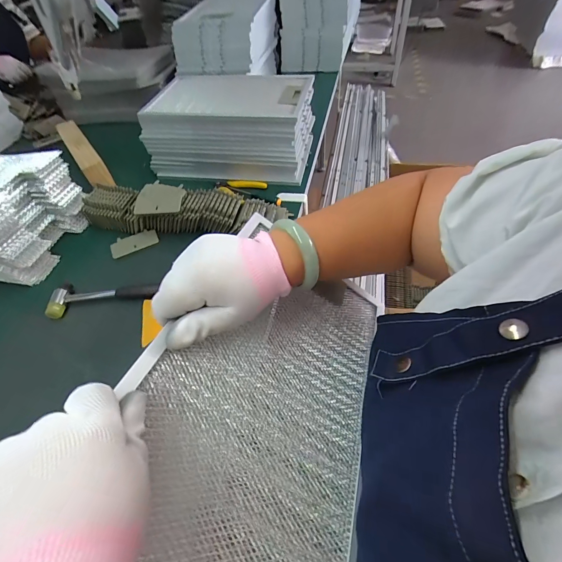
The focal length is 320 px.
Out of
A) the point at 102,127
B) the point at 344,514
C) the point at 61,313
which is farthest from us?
the point at 102,127

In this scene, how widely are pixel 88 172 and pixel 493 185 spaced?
0.740 m

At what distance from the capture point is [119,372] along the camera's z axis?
0.424 meters

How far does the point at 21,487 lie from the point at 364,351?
11.81 inches

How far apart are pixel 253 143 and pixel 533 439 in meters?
0.624

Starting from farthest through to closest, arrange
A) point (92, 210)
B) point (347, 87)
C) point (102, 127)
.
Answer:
point (347, 87) > point (102, 127) > point (92, 210)

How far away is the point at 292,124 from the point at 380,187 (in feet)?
1.065

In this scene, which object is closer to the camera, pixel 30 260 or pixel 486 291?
pixel 486 291

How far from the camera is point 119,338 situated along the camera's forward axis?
463mm

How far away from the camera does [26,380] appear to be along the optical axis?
1.487 feet

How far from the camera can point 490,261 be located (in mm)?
223

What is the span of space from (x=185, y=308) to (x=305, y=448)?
0.154 meters

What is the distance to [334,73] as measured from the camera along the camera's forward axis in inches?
42.21

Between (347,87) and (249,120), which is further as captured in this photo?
(347,87)

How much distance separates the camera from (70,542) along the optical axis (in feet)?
0.445

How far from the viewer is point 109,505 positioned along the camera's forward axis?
0.150 metres

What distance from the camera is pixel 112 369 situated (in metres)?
0.433

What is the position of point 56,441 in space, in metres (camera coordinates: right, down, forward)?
(-0.113, 0.080, 0.161)

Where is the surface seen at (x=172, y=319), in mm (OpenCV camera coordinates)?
(-88, 31, 258)

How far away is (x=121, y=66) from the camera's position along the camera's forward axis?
985mm

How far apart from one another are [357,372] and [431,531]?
173mm

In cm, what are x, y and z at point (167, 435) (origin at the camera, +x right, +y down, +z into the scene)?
(-8.7, 11.8, 24.5)

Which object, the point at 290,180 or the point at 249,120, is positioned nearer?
the point at 249,120
